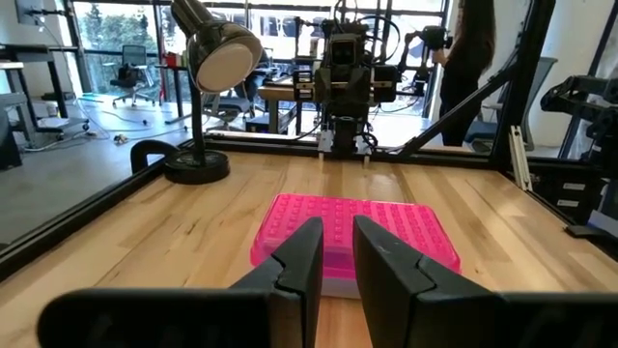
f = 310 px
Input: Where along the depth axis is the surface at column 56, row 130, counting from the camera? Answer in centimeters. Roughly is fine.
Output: Roughly 343 centimeters.
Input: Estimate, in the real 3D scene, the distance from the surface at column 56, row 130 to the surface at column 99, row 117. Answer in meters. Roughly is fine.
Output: Best guess: 0.82 meters.
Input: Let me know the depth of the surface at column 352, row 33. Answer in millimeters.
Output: The surface at column 352, row 33 sits about 587 millimeters away.
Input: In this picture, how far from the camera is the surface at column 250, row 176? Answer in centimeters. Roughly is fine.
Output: The camera is 63 centimeters from the surface at column 250, row 176.
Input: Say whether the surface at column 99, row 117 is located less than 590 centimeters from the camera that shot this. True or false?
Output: True
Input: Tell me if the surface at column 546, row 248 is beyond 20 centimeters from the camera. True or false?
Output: True
